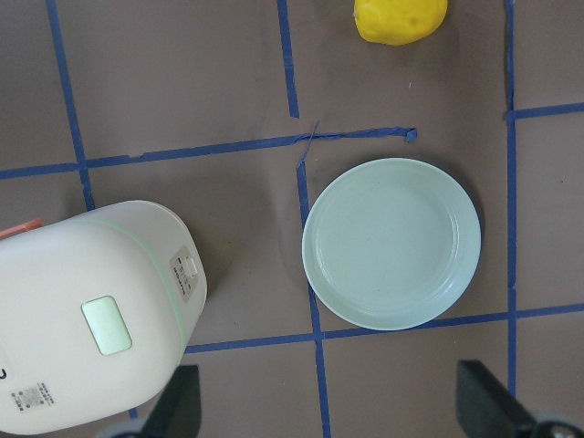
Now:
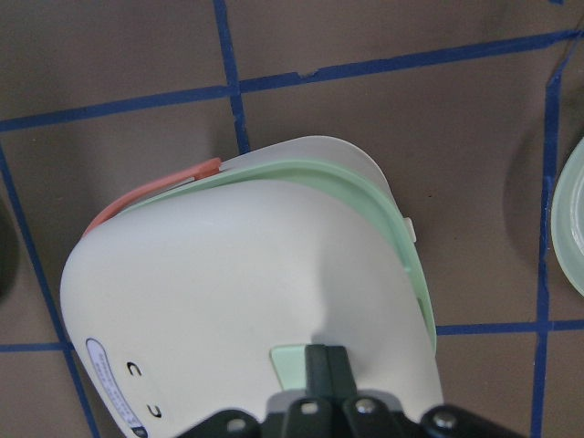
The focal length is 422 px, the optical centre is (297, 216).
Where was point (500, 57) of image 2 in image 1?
[265, 149]
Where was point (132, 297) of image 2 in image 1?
out of view
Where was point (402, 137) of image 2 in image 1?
[206, 201]
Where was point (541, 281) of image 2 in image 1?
[312, 302]
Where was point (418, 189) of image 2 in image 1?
[220, 237]
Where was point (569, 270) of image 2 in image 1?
[321, 292]
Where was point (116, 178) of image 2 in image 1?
out of view
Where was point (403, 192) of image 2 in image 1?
[210, 240]
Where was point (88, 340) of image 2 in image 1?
out of view
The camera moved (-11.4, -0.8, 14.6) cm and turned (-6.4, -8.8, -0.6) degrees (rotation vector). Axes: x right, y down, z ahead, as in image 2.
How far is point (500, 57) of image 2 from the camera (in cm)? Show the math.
Same point in image 1: (265, 149)
Lens distortion: small
Without the rotation = (265, 149) rotated by (6.4, 8.8, 0.6) degrees = (331, 99)
Shift in x = 331 - 500 = -169 px
Pixels from centre = 331 - 297 = 34 px
Depth = (focal length * move right - pixels from centre * move ahead) / shift = (422 * (-11.4) - 34 * 14.6) / (-169) = (-4810.8 - 496.4) / (-169) = -5307.2 / (-169) = 31.4 cm
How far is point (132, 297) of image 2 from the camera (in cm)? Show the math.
Same point in image 1: out of view, so can't triangulate
Depth by eye ~ 19.6 cm
